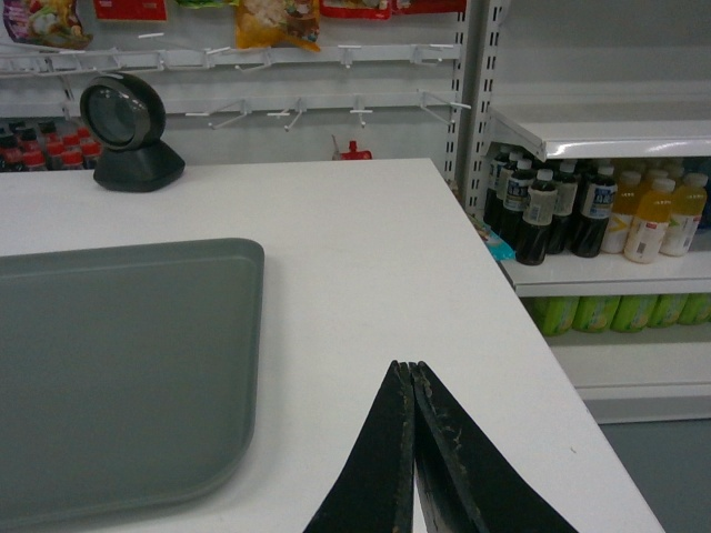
Question: When you look at this photo, can you tell me which of the two, pixel (x=332, y=100) or pixel (x=157, y=504), is positioned farther away from the camera that took it?
Answer: pixel (x=332, y=100)

Question: Please report the distance between the lens and pixel (x=578, y=333). Give it in inches. Round it.
Answer: 47 inches

Question: 23 inches — is pixel (x=102, y=33) closer than that to the camera? Answer yes or no.
Answer: no

Question: Which is farther away in this picture, pixel (x=560, y=463) or pixel (x=440, y=324)?
Answer: pixel (x=440, y=324)

Question: Find the distance between pixel (x=256, y=91) and the camera. Give it in inches. Round it.
Answer: 40 inches

